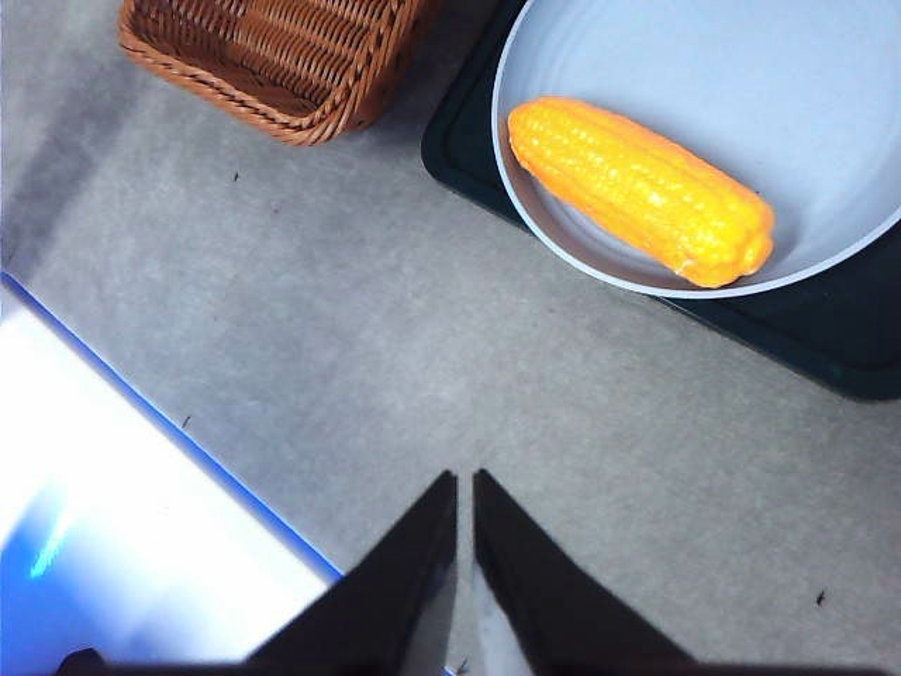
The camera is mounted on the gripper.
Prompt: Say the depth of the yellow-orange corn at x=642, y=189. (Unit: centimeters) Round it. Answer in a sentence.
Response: From the viewpoint of this photo, the yellow-orange corn at x=642, y=189 is 27 centimeters away.

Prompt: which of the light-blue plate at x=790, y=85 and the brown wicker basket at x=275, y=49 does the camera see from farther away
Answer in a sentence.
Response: Comparing the light-blue plate at x=790, y=85 with the brown wicker basket at x=275, y=49, the object at greater depth is the brown wicker basket.

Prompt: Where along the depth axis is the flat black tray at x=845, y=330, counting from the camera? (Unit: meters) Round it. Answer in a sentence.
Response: The camera sees the flat black tray at x=845, y=330 at a depth of 0.27 meters.

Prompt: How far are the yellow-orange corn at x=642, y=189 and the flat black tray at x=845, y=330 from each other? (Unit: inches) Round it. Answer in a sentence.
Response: Going straight from the yellow-orange corn at x=642, y=189 to the flat black tray at x=845, y=330 covers 4 inches.

